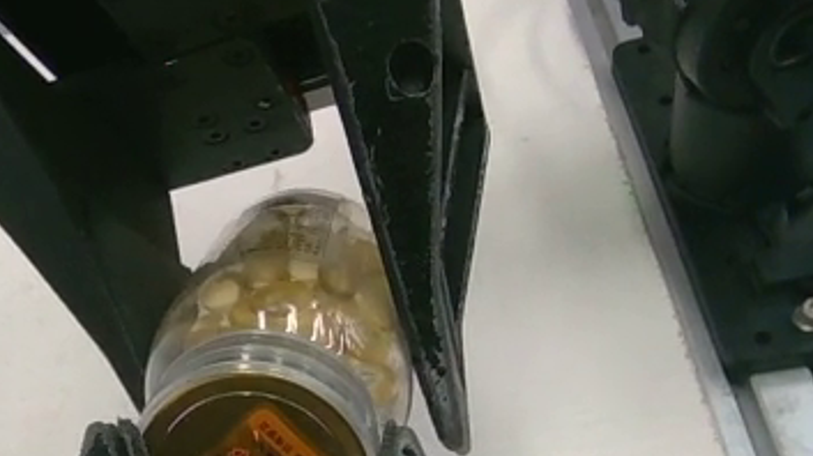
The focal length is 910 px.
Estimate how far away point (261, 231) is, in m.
0.182
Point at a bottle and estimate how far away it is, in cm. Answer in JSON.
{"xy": [282, 371], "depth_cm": 13.4}
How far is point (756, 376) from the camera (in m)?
0.346
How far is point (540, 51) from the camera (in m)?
0.475
